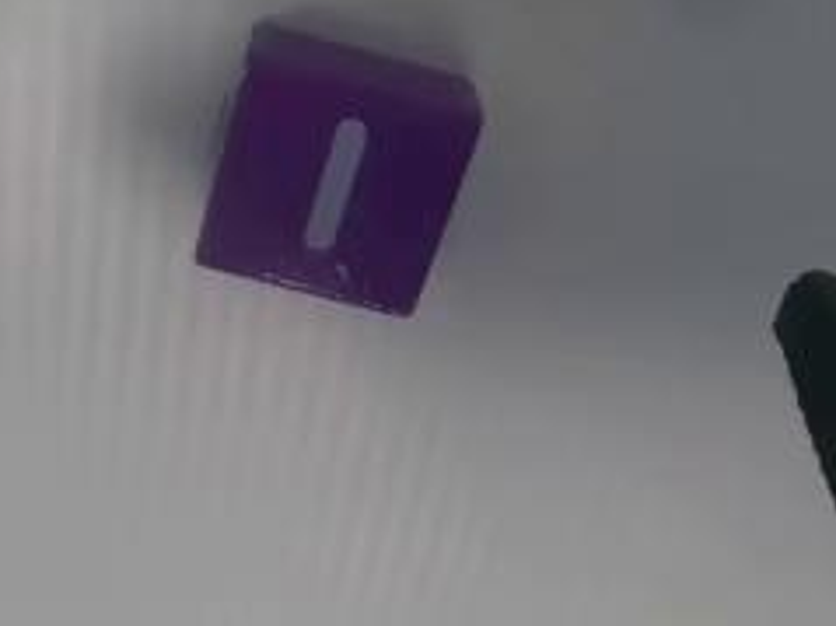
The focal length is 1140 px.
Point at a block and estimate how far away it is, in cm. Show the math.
Location: (355, 124)
Edges: (305, 287), (373, 52)
Size in pixels = √((373 − 305)² + (287 − 52)²) = 245 px
True size ≈ 3.1 cm
Distance = focal length × true size ÷ size in pixels = 1140 × 3.1 ÷ 245 = 14.4 cm
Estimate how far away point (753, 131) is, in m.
0.150
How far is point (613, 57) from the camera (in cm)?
14.7
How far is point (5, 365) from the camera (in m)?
0.174
